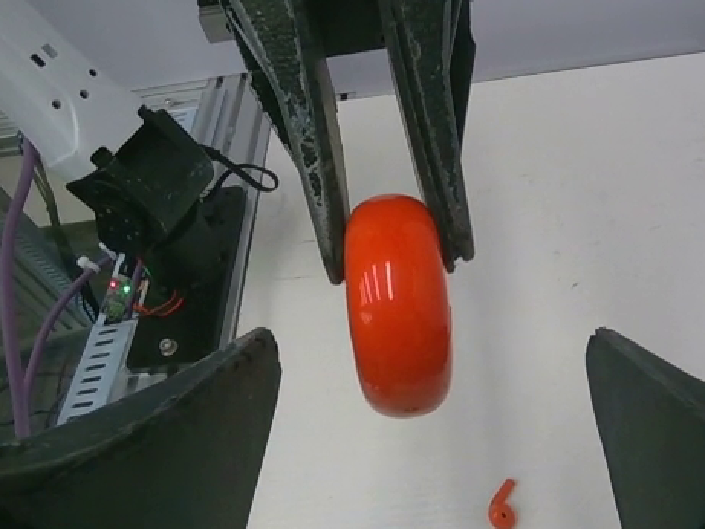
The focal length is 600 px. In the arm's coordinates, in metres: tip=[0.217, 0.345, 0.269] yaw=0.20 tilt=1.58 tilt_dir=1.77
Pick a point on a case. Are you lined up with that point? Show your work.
Case: at (399, 303)
Spot straight below the gripper: (433, 340)
Offset right in the image: about -0.002 m
Offset up in the image: about -0.016 m, after correcting for the viewing angle (in raw pixels, the point is above the landing spot)
Image right, in the arm's axes = (cos(yaw), sin(yaw)) = (cos(0.20), sin(0.20)) = (0.980, 0.199)
Image up, in the arm's axes = (-sin(yaw), cos(yaw)) = (-0.199, 0.980)
Move = offset right * image right + offset up * image up = -0.002 * (0.980, 0.199) + (-0.016) * (-0.199, 0.980) = (0.001, -0.016) m
Goal = tip + move = (0.217, 0.345) + (0.001, -0.016) = (0.218, 0.329) m
Distance to move = sqrt(0.001^2 + (-0.016)^2) = 0.016 m
Lined up (within 0.02 m)? 0.016 < 0.02, so yes
